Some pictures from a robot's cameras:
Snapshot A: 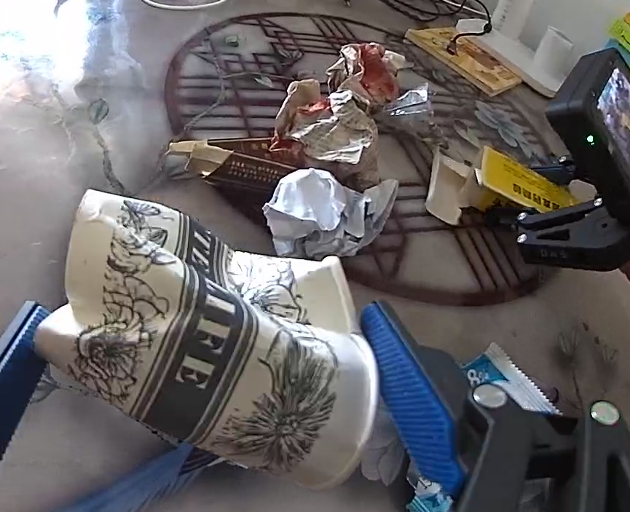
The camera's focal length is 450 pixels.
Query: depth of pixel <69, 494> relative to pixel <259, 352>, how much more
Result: That's about 5.8 centimetres.
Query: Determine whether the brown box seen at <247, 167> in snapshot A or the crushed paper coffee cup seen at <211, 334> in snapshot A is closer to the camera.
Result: The crushed paper coffee cup is closest.
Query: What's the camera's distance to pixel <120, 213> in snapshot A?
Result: Somewhere near 9.8 centimetres.
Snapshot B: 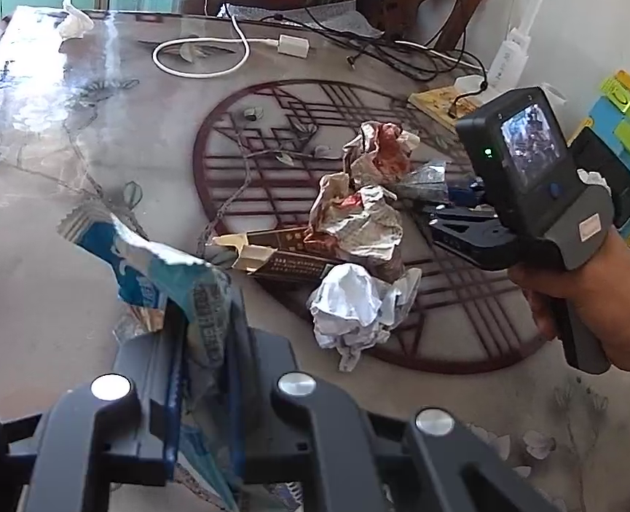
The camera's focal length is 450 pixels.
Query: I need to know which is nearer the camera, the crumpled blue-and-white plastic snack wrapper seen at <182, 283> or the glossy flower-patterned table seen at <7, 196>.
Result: Pretty sure it's the crumpled blue-and-white plastic snack wrapper.
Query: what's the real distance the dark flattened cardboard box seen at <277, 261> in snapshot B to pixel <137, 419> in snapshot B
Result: Around 22.0 centimetres.
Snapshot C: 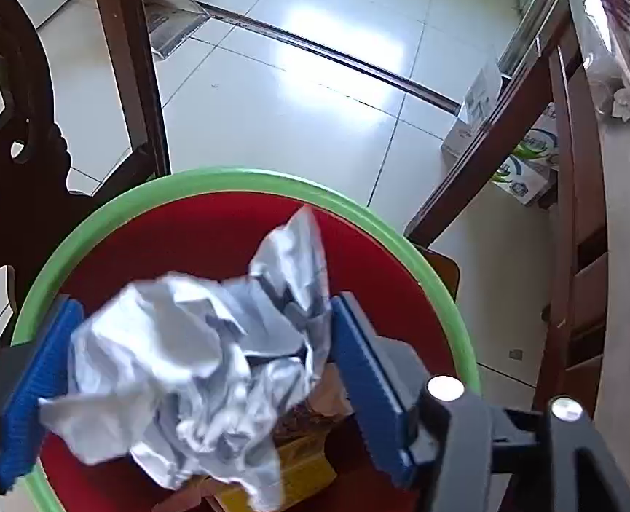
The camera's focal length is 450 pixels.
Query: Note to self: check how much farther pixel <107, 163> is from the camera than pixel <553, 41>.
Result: Looks like 46.7 centimetres.
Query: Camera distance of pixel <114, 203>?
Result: The depth is 22.2 centimetres.
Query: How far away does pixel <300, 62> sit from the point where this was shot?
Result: I'd estimate 128.2 centimetres.
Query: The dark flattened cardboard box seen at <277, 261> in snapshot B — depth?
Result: Around 29.1 centimetres.
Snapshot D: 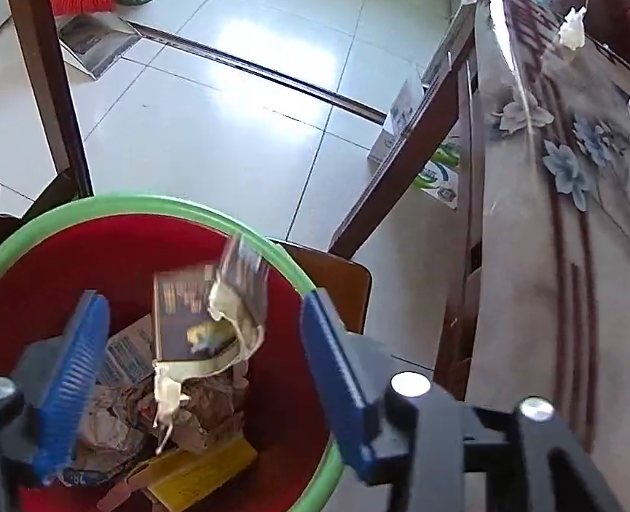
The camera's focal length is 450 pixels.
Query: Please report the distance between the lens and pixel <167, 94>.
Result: Approximately 121.1 centimetres.
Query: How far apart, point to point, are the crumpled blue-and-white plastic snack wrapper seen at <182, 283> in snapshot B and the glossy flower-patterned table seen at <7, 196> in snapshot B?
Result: My estimate is 29.2 centimetres.
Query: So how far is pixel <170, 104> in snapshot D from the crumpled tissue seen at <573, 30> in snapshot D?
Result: I'd say 107.6 centimetres.
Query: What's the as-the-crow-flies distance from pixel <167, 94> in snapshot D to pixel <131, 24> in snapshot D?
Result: approx 38.8 centimetres
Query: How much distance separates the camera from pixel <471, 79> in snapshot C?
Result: Roughly 144.6 centimetres from the viewpoint.
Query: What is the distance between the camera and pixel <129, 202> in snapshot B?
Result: Close to 32.8 centimetres.
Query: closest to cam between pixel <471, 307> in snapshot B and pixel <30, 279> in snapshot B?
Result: That would be pixel <30, 279> in snapshot B.
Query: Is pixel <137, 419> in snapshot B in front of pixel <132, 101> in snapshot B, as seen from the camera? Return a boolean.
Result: true
